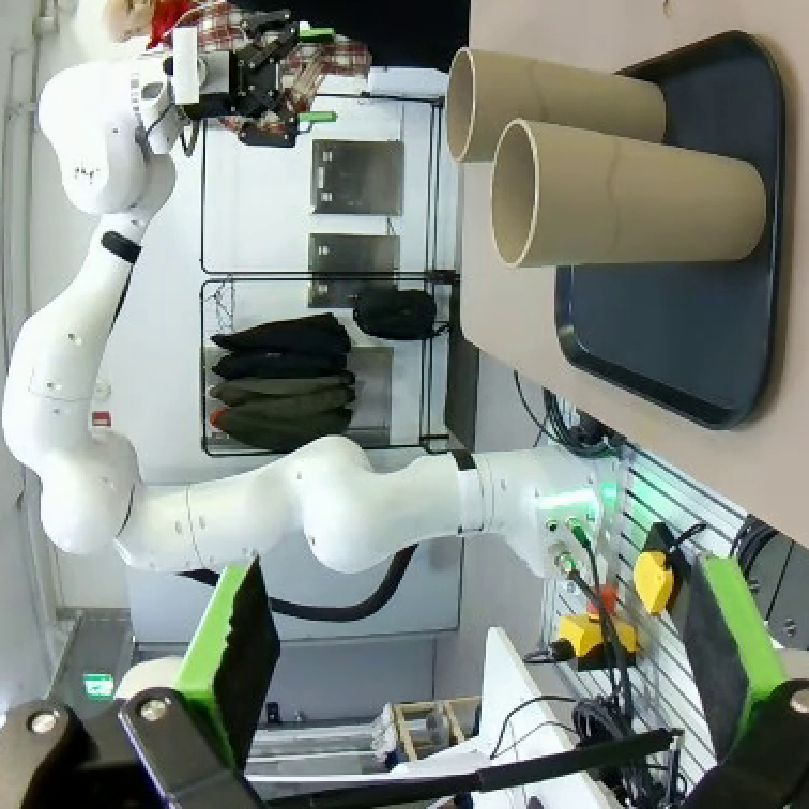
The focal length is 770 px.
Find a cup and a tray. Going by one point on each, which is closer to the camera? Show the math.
Cup: pixel (576, 197), depth ≈ 40.7 cm
Tray: pixel (677, 332), depth ≈ 56.4 cm
Depths: 40.7 < 56.4
Closer: cup
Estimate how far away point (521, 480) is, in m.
0.983
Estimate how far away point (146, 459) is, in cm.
425.4
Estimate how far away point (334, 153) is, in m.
4.147
